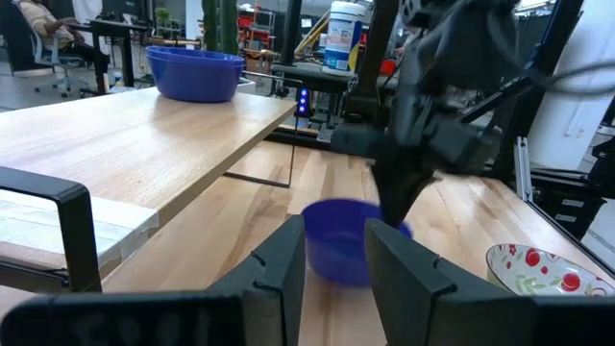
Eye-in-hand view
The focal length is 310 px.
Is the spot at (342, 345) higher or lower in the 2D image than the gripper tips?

lower

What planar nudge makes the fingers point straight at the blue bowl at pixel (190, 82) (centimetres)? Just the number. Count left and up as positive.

[16.0, 3.4]

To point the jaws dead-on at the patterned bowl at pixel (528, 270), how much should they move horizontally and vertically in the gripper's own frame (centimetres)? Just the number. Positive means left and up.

[-22.4, -15.2]

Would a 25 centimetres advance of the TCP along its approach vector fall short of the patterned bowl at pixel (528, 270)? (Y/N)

N

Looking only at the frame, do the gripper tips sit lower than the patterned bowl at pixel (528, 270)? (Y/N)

N

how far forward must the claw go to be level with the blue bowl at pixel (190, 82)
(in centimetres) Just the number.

30.5

